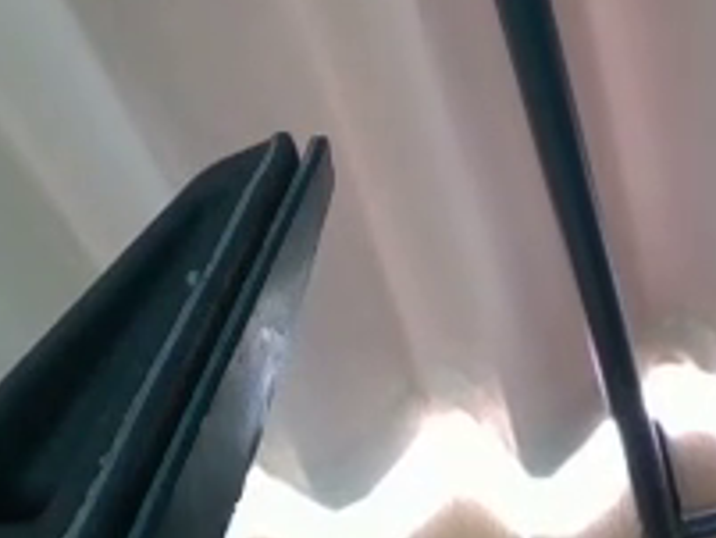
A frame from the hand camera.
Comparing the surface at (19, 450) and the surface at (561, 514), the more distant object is the surface at (561, 514).
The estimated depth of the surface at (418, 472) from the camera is 102.4cm.
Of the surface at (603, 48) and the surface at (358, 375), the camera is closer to the surface at (603, 48).
